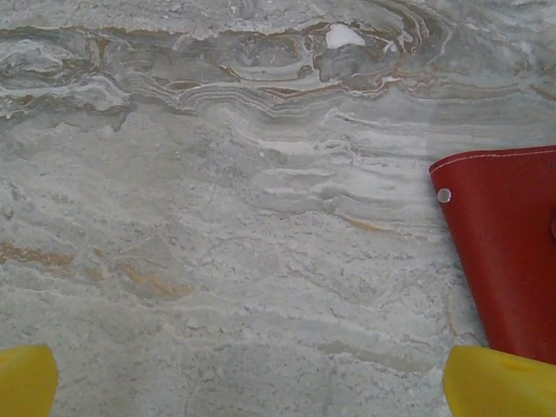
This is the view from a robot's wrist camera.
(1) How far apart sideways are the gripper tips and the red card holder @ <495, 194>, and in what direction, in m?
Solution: 0.11 m right.
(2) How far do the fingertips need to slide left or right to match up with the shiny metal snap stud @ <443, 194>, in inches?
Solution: 3 in right.
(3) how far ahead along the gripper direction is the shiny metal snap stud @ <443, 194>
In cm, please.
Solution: 10 cm.
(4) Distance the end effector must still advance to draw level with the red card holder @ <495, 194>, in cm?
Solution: 9 cm.
